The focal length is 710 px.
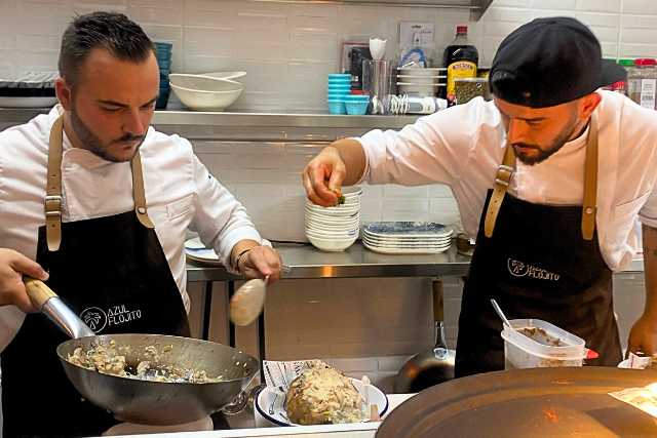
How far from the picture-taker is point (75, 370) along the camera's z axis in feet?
3.91

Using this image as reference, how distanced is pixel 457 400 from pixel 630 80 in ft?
9.03

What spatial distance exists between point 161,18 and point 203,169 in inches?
42.6

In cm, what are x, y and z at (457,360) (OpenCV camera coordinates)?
(39, 43, 214)

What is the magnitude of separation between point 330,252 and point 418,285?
575 mm

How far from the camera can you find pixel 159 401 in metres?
1.14

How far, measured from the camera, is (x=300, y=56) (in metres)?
3.14

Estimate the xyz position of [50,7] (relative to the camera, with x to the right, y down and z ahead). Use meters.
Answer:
(-1.14, -0.87, 2.92)

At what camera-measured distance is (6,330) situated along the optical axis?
183 cm

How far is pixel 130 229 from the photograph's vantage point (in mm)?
1941

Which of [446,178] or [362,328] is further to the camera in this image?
[362,328]

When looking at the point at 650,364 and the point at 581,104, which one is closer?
the point at 650,364

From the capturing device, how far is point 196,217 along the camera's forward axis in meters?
2.23

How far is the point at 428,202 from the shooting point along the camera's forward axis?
3357 millimetres

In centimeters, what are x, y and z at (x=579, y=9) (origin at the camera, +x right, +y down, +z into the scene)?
(117, -98, 332)

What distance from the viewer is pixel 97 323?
182cm

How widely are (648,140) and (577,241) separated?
343 millimetres

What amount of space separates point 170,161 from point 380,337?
66.2 inches

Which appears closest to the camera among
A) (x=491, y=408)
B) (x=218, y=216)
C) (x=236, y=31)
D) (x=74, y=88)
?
(x=491, y=408)

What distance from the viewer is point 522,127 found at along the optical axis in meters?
1.79

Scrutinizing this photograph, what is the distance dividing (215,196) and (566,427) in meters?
1.56

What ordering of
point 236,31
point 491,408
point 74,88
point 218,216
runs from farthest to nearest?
point 236,31
point 218,216
point 74,88
point 491,408

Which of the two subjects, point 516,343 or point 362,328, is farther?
point 362,328
